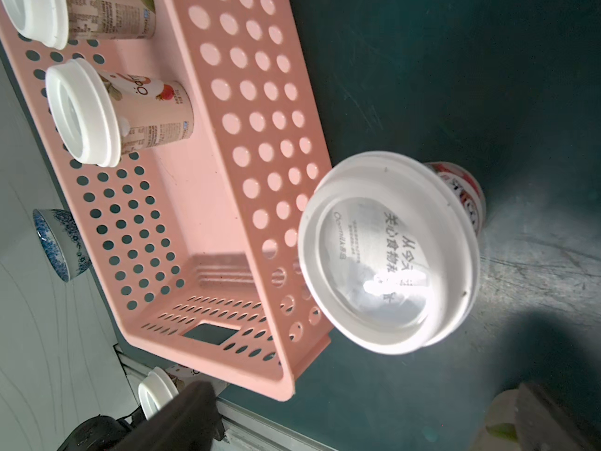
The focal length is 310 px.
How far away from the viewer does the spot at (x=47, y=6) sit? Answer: About 24.9 cm.
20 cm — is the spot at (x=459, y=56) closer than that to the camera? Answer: Yep.
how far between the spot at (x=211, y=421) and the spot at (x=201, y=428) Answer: About 0.6 cm.
